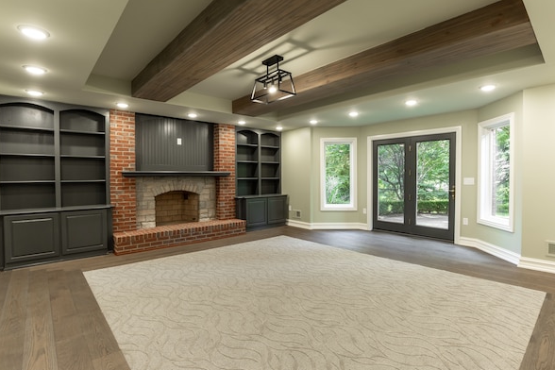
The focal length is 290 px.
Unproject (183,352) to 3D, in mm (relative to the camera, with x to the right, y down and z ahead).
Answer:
(-639, 1143, 1976)

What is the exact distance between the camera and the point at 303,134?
675cm

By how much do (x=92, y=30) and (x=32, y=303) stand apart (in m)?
2.54

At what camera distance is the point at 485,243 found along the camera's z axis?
457cm

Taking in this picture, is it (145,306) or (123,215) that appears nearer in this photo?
(145,306)

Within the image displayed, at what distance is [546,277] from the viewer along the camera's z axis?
329cm

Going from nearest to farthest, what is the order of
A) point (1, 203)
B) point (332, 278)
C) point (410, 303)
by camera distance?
1. point (410, 303)
2. point (332, 278)
3. point (1, 203)

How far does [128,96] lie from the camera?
415cm

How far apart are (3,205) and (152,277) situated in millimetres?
2680

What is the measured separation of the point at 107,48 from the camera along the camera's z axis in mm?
3133

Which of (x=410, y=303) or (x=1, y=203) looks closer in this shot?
(x=410, y=303)

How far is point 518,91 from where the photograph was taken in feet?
12.4

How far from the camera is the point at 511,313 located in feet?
7.94

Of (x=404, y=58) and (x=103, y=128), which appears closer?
(x=404, y=58)

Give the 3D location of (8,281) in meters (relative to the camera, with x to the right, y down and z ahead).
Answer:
(-3.08, 1.11, 3.36)

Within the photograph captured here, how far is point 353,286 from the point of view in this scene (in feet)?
10.1

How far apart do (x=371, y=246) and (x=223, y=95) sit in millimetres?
3613

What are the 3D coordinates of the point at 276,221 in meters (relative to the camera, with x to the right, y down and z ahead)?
(-0.03, 0.87, 6.86)

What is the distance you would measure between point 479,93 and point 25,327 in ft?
18.2

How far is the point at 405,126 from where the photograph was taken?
5.73 metres

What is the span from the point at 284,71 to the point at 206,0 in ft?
4.69

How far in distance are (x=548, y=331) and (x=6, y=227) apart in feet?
19.2

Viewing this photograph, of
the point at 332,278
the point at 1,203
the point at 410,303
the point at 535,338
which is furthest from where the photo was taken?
the point at 1,203
